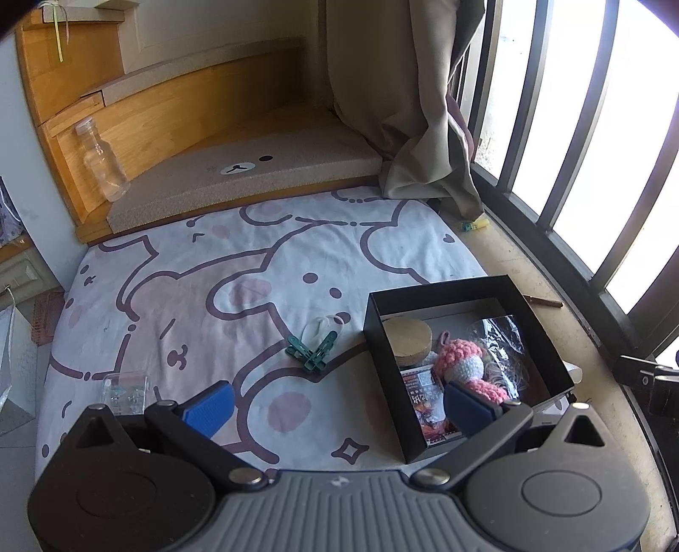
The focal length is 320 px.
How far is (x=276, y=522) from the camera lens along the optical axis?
0.047 m

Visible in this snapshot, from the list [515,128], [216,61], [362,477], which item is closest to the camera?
[362,477]

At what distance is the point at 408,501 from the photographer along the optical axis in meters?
0.053

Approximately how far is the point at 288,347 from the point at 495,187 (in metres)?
0.503

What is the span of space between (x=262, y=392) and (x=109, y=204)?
505mm

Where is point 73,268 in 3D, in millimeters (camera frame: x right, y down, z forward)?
(-588, -93, 514)

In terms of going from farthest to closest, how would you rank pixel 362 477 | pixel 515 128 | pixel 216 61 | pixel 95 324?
pixel 216 61 > pixel 515 128 > pixel 95 324 > pixel 362 477

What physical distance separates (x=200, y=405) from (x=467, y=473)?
3.56 inches

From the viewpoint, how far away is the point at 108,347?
358 mm

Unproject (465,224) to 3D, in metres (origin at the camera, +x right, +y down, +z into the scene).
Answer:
(0.271, -0.183, 0.621)

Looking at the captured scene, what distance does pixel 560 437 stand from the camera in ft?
0.214

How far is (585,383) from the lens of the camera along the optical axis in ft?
1.307

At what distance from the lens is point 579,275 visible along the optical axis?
1.311 feet

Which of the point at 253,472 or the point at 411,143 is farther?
the point at 411,143

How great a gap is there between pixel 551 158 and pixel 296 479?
0.600 metres

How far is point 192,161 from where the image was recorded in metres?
0.574

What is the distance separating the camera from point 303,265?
0.457 m

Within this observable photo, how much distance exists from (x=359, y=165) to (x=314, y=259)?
0.239 m

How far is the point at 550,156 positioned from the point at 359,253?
390mm

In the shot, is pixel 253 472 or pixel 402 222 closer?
pixel 253 472

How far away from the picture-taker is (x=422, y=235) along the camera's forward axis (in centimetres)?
51.8

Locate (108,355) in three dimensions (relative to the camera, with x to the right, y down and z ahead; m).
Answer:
(-0.319, 0.062, 0.350)

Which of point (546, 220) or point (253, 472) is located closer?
point (253, 472)
